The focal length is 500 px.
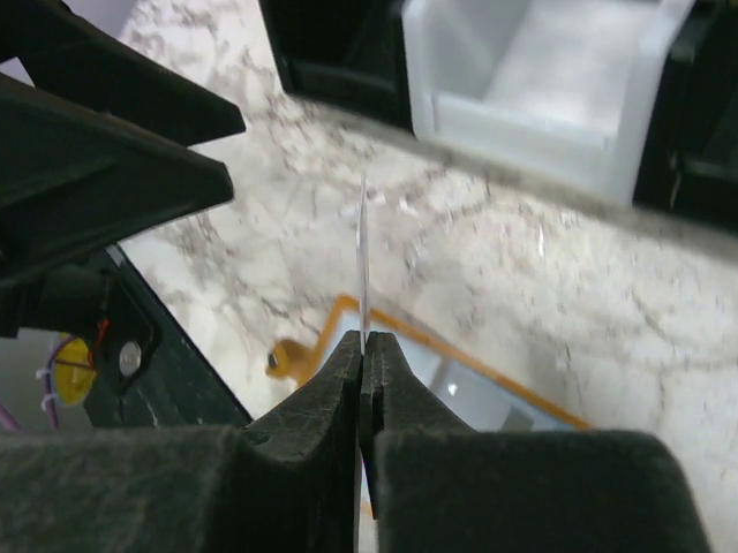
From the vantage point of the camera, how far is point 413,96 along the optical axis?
10.26 inches

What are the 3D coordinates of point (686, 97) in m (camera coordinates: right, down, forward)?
(0.112, -0.063, 0.170)

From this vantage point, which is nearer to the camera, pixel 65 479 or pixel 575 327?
pixel 65 479

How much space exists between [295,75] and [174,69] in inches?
9.42

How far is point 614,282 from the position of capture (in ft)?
0.753

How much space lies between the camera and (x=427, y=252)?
0.959 feet

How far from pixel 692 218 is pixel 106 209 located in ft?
0.704

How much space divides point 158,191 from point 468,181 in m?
0.177

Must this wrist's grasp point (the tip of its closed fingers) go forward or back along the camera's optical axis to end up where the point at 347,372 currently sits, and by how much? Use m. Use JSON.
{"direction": "back", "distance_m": 0.043}

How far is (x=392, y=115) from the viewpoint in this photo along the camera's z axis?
0.282 m

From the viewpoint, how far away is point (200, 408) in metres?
0.376

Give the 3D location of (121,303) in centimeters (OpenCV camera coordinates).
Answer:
(-22.0, 2.4, 45.3)

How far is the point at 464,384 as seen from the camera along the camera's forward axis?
26.1 centimetres

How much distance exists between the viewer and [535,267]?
0.253 m

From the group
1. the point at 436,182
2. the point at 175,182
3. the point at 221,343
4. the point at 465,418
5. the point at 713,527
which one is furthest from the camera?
the point at 221,343

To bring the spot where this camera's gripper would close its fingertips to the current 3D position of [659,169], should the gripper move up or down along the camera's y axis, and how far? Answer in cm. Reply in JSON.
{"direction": "up", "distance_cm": 6.1}

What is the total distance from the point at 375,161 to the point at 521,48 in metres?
0.111

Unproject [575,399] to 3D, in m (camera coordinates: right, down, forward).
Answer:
(0.097, 0.058, 0.229)

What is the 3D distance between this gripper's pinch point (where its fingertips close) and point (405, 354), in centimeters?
14.0

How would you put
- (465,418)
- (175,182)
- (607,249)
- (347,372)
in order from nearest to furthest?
(347,372) → (175,182) → (607,249) → (465,418)

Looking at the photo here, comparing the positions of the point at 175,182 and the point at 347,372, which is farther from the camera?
the point at 175,182

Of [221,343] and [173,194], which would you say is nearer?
[173,194]

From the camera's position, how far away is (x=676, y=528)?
29 millimetres

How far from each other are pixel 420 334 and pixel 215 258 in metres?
0.199

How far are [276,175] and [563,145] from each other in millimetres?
229

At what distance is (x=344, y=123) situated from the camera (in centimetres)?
35.3

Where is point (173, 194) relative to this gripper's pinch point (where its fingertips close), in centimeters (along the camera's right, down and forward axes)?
(-6.5, -4.7, 1.9)
